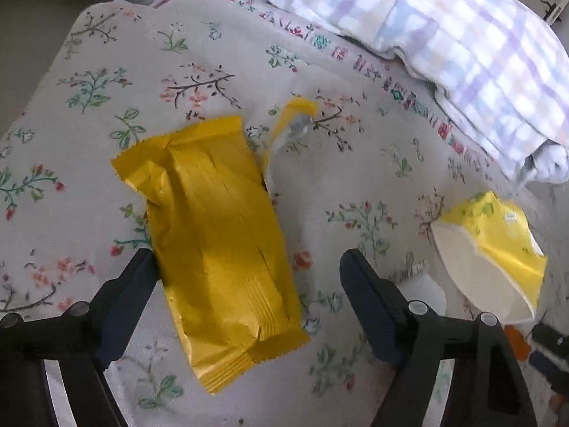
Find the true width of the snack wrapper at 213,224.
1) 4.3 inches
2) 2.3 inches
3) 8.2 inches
2)

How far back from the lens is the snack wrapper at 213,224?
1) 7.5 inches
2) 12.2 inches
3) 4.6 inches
3)

